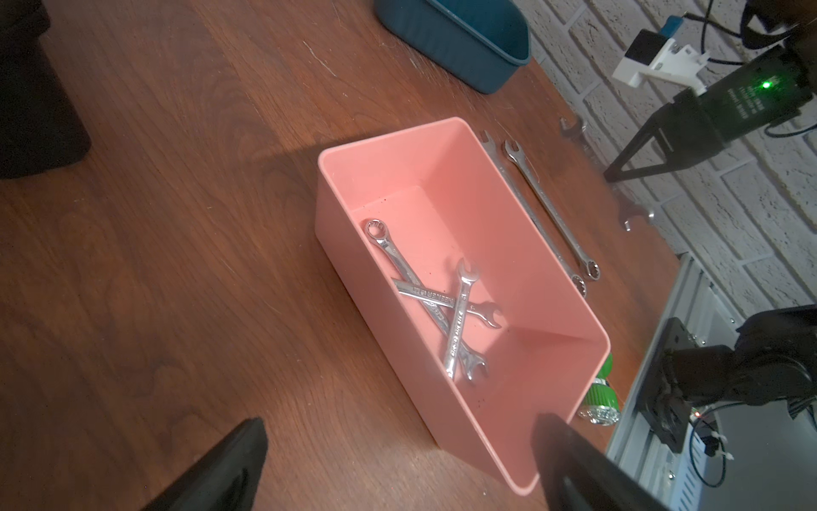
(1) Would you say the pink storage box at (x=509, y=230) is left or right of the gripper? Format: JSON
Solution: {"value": "right"}
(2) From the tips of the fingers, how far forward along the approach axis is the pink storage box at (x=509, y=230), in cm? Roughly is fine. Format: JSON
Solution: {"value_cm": 19}
